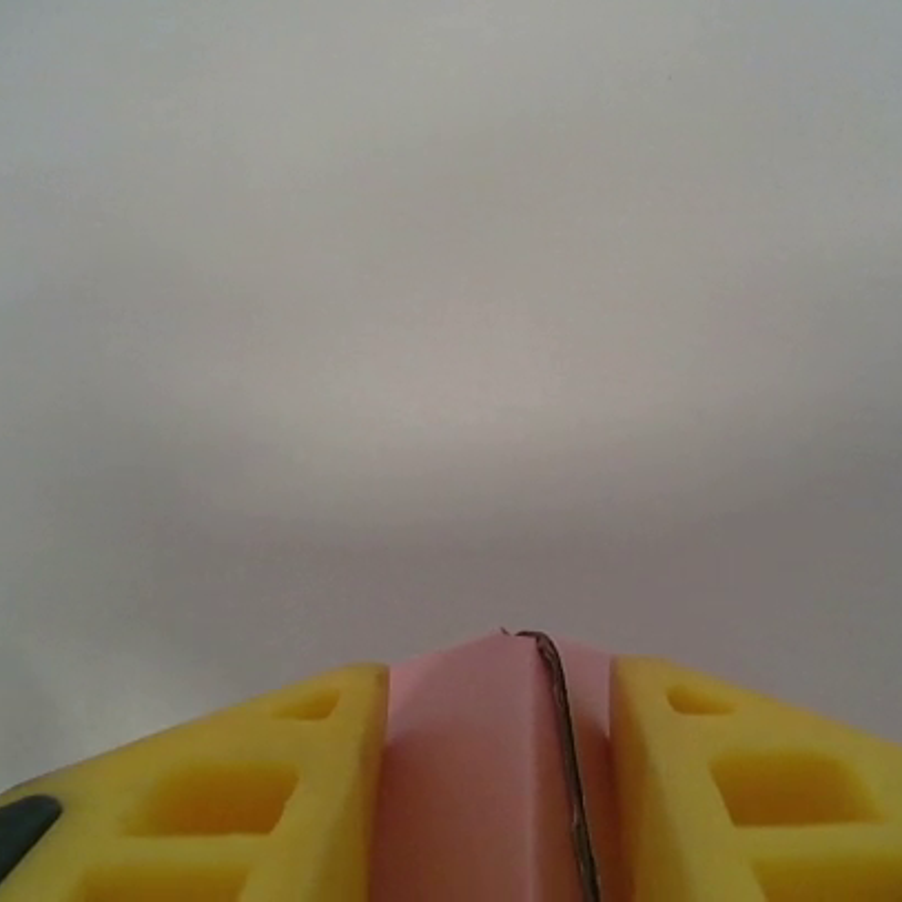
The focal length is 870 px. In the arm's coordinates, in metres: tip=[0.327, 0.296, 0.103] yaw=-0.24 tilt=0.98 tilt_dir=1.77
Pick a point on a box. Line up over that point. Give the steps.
Box: at (475, 772)
Going straight down, the gripper lands at: (507, 697)
Gap right in the picture: about 0.001 m
Gap up in the picture: about -0.007 m
Picture right, in the arm's axes = (cos(yaw), sin(yaw)) = (cos(-0.24), sin(-0.24)) = (0.971, -0.238)
Picture up, in the arm's axes = (-sin(yaw), cos(yaw)) = (0.238, 0.971)
Move = gap right * picture right + gap up * picture up = 0.001 * (0.971, -0.238) + (-0.007) * (0.238, 0.971) = (-0.001, -0.007) m
Target = tip + move = (0.327, 0.296) + (-0.001, -0.007) = (0.326, 0.289) m
Length of the move = sqrt((-0.001)^2 + (-0.007)^2) = 0.007 m
Lined up to begin with (within 0.02 m)? 0.007 < 0.02, so yes
